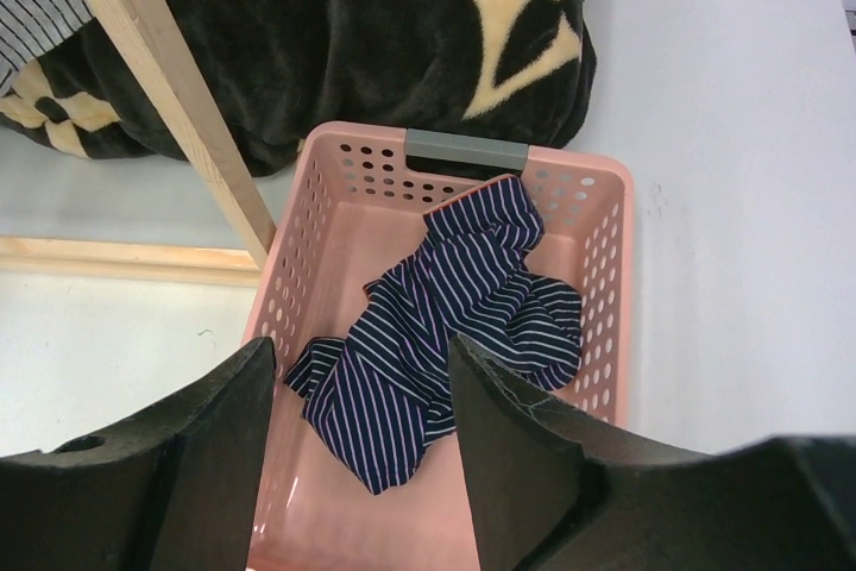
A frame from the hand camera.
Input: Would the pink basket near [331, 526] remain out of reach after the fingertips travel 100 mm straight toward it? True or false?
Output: true
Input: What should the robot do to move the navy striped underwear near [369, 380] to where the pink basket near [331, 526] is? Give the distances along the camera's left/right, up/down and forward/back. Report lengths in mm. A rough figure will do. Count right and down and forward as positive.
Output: -24, +95, +10
